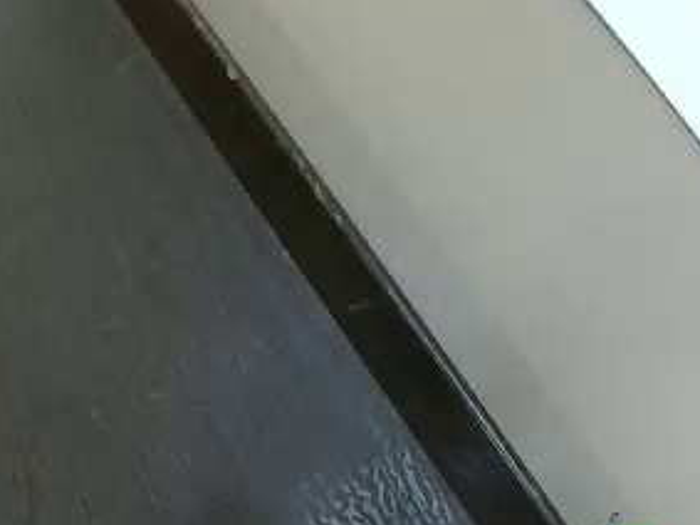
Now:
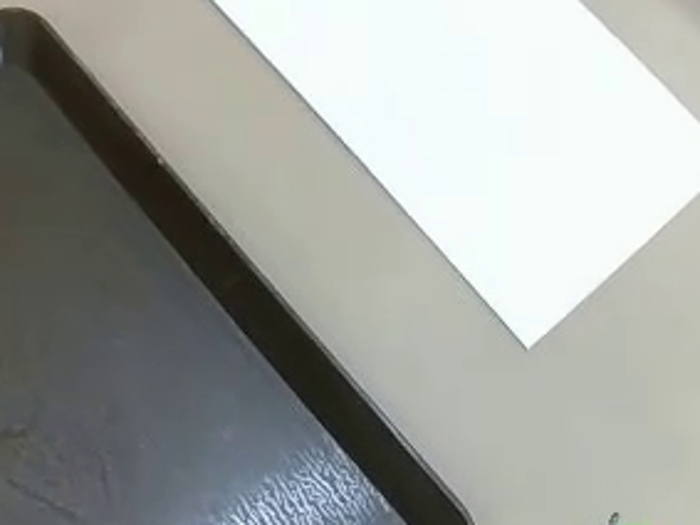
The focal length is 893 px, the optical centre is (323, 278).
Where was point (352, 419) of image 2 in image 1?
out of view
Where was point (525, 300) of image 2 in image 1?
out of view
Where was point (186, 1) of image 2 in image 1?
out of view
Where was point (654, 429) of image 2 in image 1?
out of view
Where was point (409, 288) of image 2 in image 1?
out of view
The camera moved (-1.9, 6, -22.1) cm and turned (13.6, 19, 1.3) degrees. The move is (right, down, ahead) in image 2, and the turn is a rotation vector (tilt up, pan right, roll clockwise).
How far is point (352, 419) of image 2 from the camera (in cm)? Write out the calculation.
In image 1: out of view, so can't triangulate
Depth by eye: about 42.1 cm
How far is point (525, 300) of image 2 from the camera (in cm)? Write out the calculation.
In image 1: out of view, so can't triangulate
Depth by eye: about 47.9 cm
